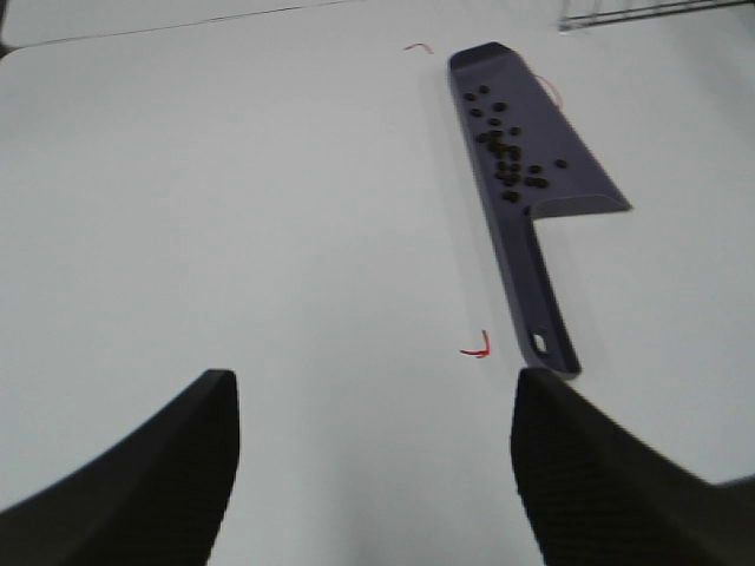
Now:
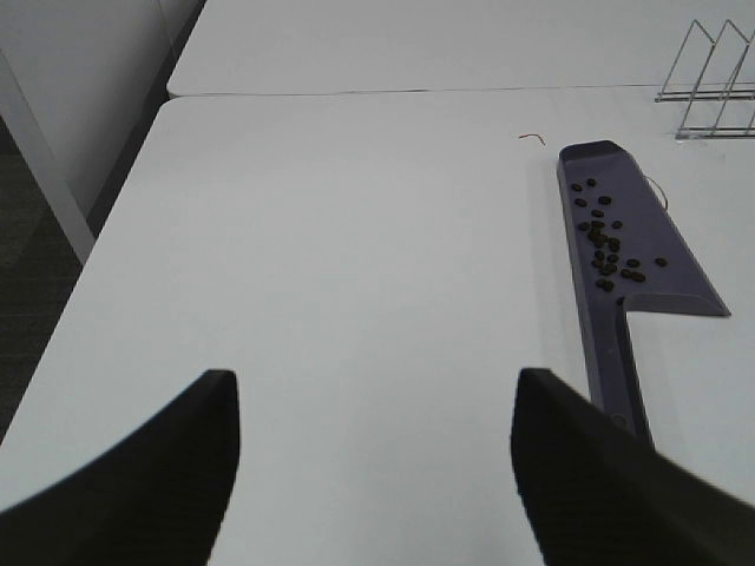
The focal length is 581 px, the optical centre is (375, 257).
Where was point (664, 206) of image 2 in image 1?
[558, 105]
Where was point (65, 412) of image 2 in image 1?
out of view
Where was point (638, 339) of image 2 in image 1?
[548, 246]
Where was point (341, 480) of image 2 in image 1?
[274, 449]
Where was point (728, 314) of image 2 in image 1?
[629, 207]
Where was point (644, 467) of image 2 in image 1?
on the gripper
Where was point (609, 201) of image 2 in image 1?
[503, 106]
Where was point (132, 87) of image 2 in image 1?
out of view
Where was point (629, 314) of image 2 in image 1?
[536, 222]
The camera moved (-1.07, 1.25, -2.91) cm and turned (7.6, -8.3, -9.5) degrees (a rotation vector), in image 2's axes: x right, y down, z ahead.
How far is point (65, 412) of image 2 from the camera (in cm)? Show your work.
In image 1: out of view, so can't triangulate
Depth by eye ≈ 40.6 cm
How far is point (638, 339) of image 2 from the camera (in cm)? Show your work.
In image 1: (548, 246)
Lens distortion: small
Corrected for the turn = (548, 246) rotated by (-7.6, 8.3, 9.5) degrees = (639, 363)
Parallax in y = 363 - 339 = 24 px
Pixels from centre = 363 - 257 = 106 px
Depth = (focal length * move down - pixels from centre * move ahead) / parallax = (581 * 1.25 - 106 * (-2.91)) / 24 = (726.25 - (-308.46)) / 24 = 1034.71 / 24 = 43.1 cm
